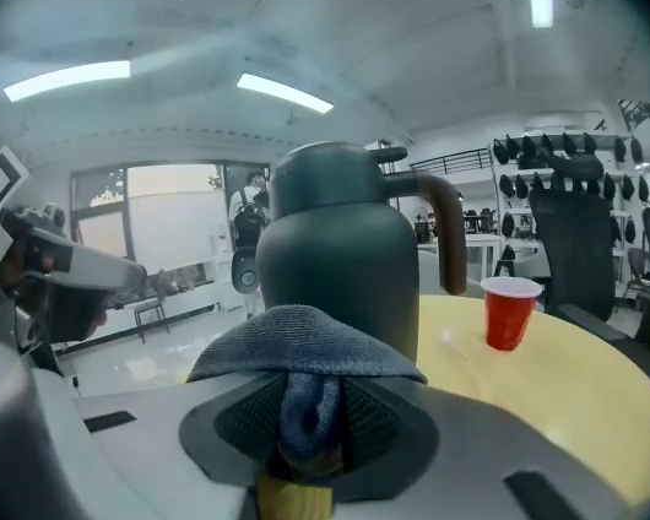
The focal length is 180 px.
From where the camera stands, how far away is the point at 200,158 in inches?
107.13

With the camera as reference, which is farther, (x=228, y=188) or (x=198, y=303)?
(x=228, y=188)

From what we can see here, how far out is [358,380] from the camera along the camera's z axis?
3.02 inches

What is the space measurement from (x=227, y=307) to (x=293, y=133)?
3368 millimetres

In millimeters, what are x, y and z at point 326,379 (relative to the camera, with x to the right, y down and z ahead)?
(1, 59, 82)

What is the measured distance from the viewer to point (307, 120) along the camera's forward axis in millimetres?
2834

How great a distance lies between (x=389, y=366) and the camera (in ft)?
0.27

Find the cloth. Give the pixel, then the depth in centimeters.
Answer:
(303,363), 8.3 centimeters

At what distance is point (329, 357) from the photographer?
0.09 metres

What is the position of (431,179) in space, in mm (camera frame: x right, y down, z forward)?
(88, -67, 139)

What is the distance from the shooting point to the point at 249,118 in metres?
2.44

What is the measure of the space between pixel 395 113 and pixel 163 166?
160.82 inches

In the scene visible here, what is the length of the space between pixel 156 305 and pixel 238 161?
2.94m

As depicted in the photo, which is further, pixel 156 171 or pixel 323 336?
pixel 156 171

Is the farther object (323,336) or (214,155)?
(214,155)

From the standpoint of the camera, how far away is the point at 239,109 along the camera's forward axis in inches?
85.95

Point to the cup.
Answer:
[510, 310]

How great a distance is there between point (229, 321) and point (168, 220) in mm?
2004

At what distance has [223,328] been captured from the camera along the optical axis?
209.8cm

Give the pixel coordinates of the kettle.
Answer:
(339,260)
